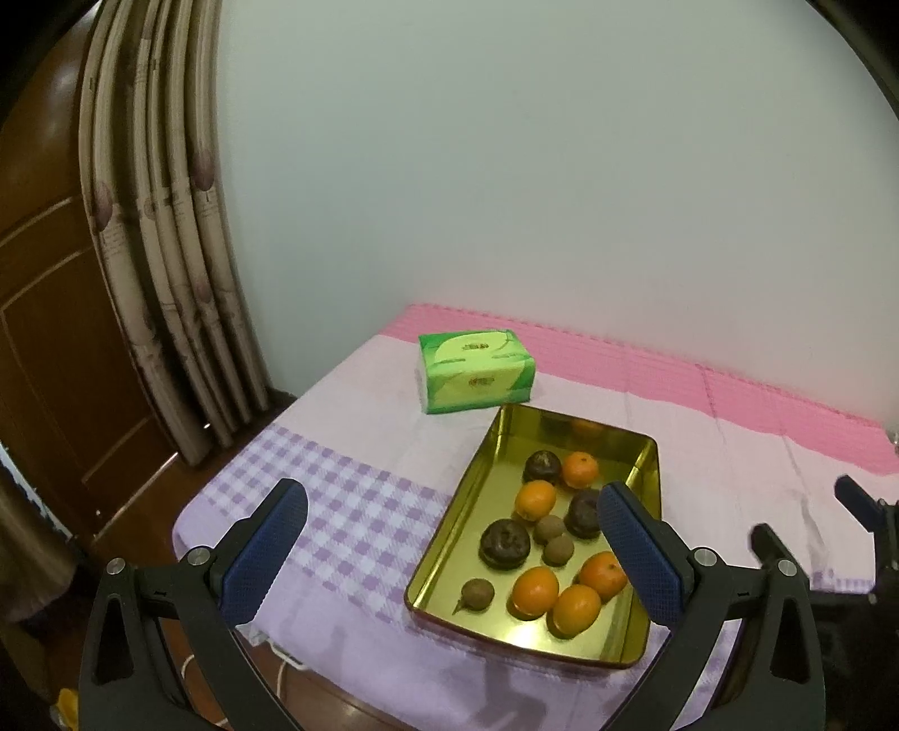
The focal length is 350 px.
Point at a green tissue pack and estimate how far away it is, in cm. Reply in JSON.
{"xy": [476, 377], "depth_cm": 40.1}
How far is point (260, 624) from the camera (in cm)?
20.5
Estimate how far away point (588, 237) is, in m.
0.496
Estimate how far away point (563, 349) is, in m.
0.562
